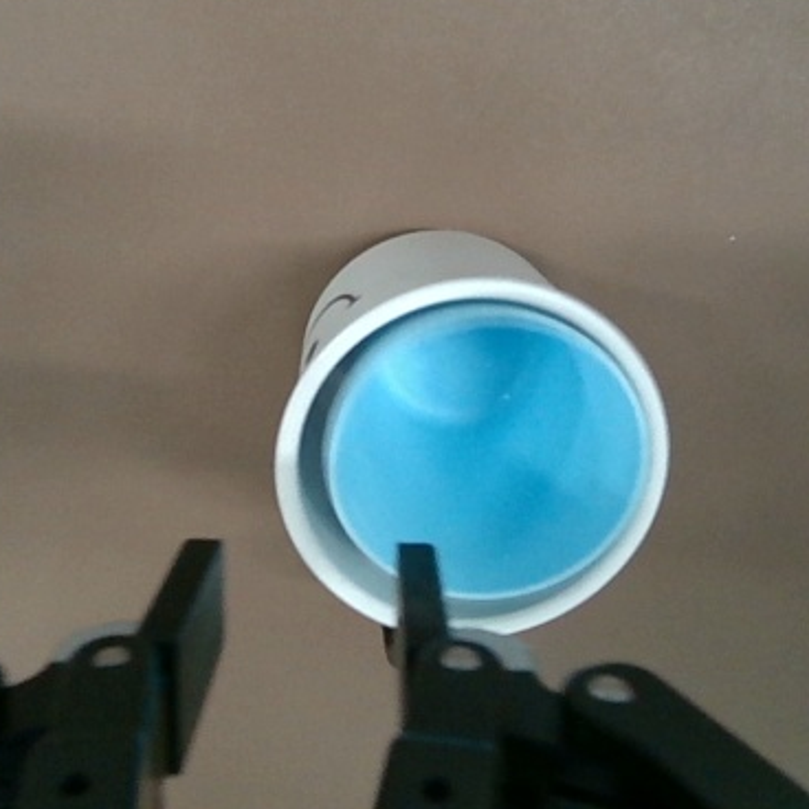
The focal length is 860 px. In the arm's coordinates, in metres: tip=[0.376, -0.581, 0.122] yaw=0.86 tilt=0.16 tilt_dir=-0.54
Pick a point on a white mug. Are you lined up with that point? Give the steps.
White mug: at (335, 535)
Going straight down, the gripper lands at: (311, 530)
Error right in the image: about 0.005 m
Error up in the image: about -0.004 m
Image right, in the arm's axes = (cos(yaw), sin(yaw)) = (cos(0.86), sin(0.86)) = (0.652, 0.758)
Image up, in the arm's axes = (-sin(yaw), cos(yaw)) = (-0.758, 0.652)
Move = error right * image right + error up * image up = 0.005 * (0.652, 0.758) + (-0.004) * (-0.758, 0.652) = (0.006, 0.001) m
New position = tip + move = (0.376, -0.581) + (0.006, 0.001) = (0.382, -0.580) m
Distance to move = sqrt(0.006^2 + 0.001^2) = 0.006 m
Lined up (within 0.02 m)? 0.006 < 0.02, so yes
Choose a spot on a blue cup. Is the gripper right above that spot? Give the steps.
Blue cup: at (486, 460)
Going straight down, the gripper lands at: (311, 530)
Error right in the image: about 0.051 m
Error up in the image: about -0.012 m (measured parallel to the ground, though from here the point appears above the landing spot)
Image right, in the arm's axes = (cos(yaw), sin(yaw)) = (cos(0.86), sin(0.86)) = (0.652, 0.758)
Image up, in the arm's axes = (-sin(yaw), cos(yaw)) = (-0.758, 0.652)
Move = error right * image right + error up * image up = 0.051 * (0.652, 0.758) + (-0.012) * (-0.758, 0.652) = (0.042, 0.031) m
New position = tip + move = (0.376, -0.581) + (0.042, 0.031) = (0.418, -0.550) m
Distance to move = sqrt(0.042^2 + 0.031^2) = 0.052 m
Lined up (within 0.02 m)? 0.052 >= 0.02, so no
